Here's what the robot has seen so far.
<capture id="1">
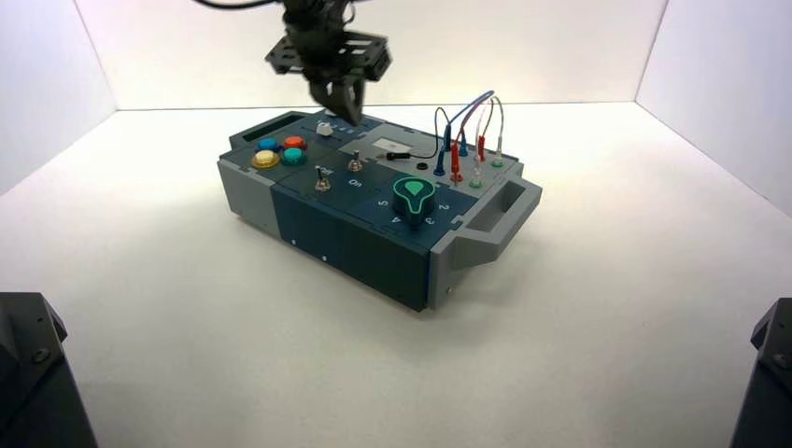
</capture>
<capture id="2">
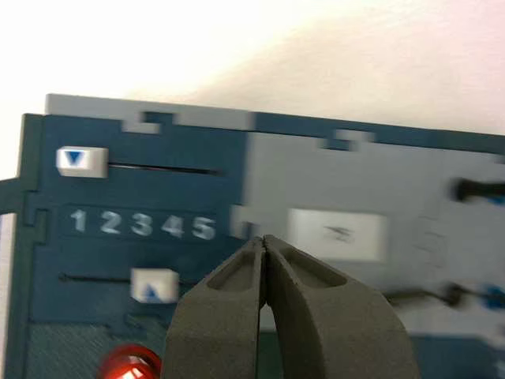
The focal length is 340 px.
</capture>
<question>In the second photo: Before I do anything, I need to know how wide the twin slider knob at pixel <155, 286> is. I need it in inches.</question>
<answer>0.9in</answer>
